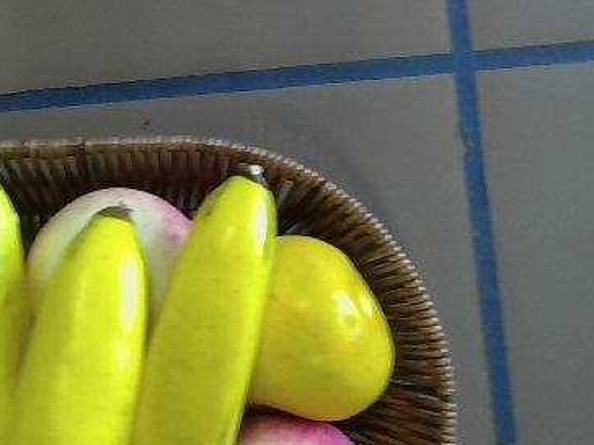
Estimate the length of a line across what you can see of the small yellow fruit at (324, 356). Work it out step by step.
Actual size ≈ 6.7 cm
Opposite edges: (314, 419), (343, 252)
Size in the image = √((343 − 314)² + (419 − 252)²) = 169 px
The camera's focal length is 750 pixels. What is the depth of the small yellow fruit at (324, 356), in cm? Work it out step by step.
Depth = focal length × actual size / size in the image = 750 × 6.7 / 169 = 29.7 cm
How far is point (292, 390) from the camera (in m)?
0.294
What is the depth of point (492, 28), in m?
0.373
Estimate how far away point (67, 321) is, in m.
0.258
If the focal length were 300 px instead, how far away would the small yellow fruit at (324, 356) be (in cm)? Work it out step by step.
Depth = focal length × actual size / size in the image = 300 × 6.7 / 169 = 11.9 cm
